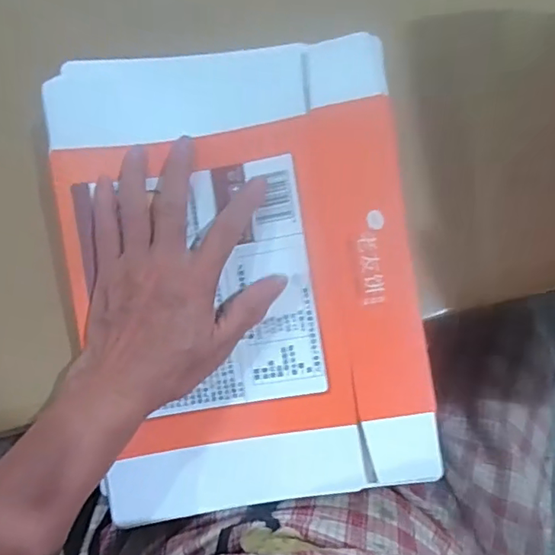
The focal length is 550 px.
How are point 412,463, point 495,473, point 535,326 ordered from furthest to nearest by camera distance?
1. point 535,326
2. point 495,473
3. point 412,463

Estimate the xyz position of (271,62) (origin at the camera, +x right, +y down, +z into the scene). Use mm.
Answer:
(-4, -144, 391)

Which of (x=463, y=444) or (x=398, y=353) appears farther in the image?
(x=463, y=444)

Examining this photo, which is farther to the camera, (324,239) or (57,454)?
(324,239)

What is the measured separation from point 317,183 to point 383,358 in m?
0.123

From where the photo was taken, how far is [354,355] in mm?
357

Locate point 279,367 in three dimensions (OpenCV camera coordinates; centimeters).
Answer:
(0.1, 6.1, 36.4)

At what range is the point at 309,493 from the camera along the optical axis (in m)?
0.361

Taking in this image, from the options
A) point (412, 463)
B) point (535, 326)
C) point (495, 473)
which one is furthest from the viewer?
point (535, 326)

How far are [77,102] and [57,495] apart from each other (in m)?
0.245

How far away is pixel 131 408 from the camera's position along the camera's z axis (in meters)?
0.319

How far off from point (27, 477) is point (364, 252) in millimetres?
245

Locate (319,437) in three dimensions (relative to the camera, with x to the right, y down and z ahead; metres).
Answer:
(0.028, 0.107, 0.358)

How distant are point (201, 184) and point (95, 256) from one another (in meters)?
0.086

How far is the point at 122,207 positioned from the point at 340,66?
0.170 meters

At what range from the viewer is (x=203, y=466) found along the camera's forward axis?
0.358 m

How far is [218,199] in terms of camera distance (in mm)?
383

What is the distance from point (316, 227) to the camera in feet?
1.216

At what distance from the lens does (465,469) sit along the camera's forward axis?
0.489m

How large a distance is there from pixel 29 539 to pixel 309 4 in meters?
0.599

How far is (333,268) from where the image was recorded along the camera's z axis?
0.365 meters

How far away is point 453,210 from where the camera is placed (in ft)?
1.392

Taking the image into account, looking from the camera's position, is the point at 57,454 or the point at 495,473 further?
the point at 495,473
